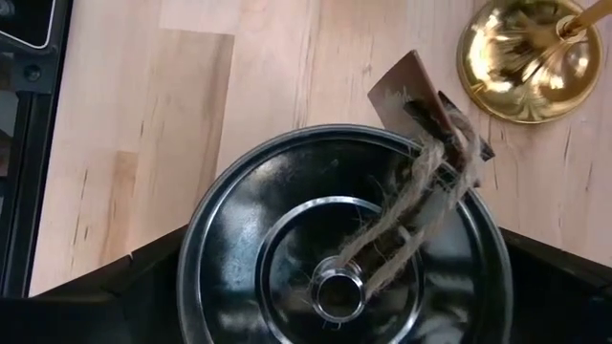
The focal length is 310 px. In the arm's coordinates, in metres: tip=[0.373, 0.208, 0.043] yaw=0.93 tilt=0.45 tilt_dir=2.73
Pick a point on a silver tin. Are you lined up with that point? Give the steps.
Silver tin: pixel (344, 248)
Going straight down, the gripper lands at: (341, 224)
Error right in the picture ≈ 0.002 m
Error up in the picture ≈ -0.004 m
Picture right, in the arm's axes = (cos(yaw), sin(yaw)) = (cos(0.93), sin(0.93)) = (0.598, 0.802)
Picture up, in the arm's axes = (-sin(yaw), cos(yaw)) = (-0.802, 0.598)
Move = error right × picture right + error up × picture up = 0.002 × (0.598, 0.802) + (-0.004) × (-0.802, 0.598) = (0.004, -0.001) m
Goal = tip + move = (0.373, 0.208) + (0.004, -0.001) = (0.377, 0.207) m
Length of the move = √(0.004² + (-0.001)²) = 0.004 m
Lined up (within 0.02 m)? 0.004 < 0.02, so yes
